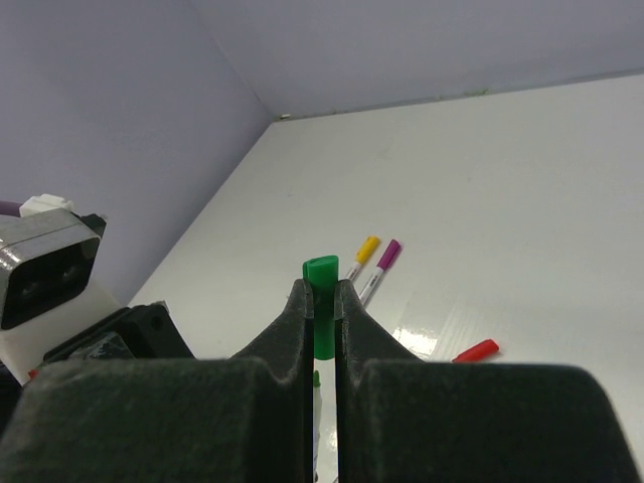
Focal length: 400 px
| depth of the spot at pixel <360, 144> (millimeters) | 672 |
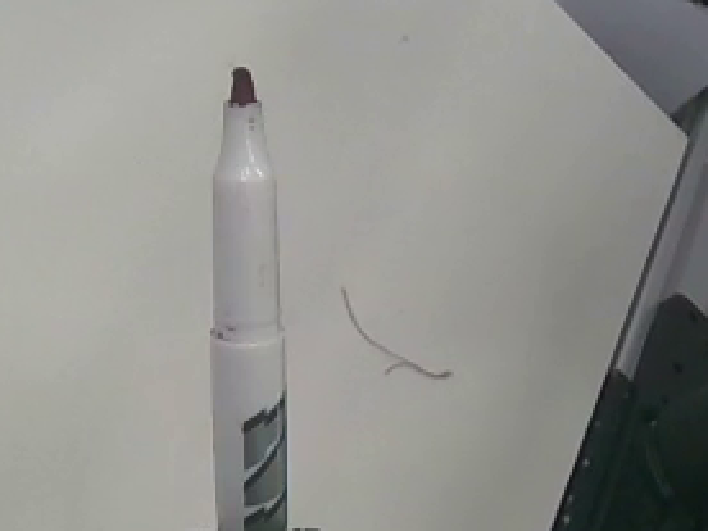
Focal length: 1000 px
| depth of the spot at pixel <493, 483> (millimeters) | 394 |
